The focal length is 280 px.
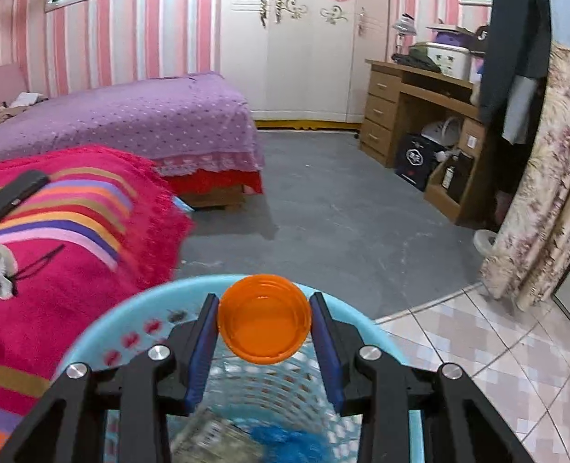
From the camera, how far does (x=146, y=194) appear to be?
1.422 ft

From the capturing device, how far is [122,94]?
1240mm

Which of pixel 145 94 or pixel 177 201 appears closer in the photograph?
pixel 177 201

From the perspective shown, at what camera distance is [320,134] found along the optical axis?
93.69 inches

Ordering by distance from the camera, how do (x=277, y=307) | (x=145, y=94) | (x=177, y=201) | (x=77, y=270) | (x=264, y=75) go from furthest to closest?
(x=264, y=75) → (x=145, y=94) → (x=177, y=201) → (x=77, y=270) → (x=277, y=307)

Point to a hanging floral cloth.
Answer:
(547, 182)

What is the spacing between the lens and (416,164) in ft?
5.355

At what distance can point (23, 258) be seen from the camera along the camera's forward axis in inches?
7.78

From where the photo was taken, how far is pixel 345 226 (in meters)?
1.228

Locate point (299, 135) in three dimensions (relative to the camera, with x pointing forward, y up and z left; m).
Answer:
(2.321, 0.816, -0.135)

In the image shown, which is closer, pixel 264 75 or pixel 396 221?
pixel 396 221

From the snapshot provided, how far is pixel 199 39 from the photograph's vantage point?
2.241 m

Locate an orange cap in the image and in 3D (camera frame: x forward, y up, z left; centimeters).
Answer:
[265, 322], at (11.9, -4.0, 0.8)

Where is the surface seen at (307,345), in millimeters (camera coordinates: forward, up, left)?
(244, -104, -22)

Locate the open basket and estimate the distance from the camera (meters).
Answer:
(115, 320), 0.176 meters

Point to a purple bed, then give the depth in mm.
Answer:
(115, 117), 844 mm

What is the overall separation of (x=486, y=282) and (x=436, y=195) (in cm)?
71.7

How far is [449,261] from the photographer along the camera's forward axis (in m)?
1.070

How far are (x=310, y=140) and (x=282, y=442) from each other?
7.206ft

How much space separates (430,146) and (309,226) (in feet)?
3.256

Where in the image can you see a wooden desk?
[414,108]

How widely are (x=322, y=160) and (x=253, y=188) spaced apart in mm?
890

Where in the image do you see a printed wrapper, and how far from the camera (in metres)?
(216, 458), 0.245 metres
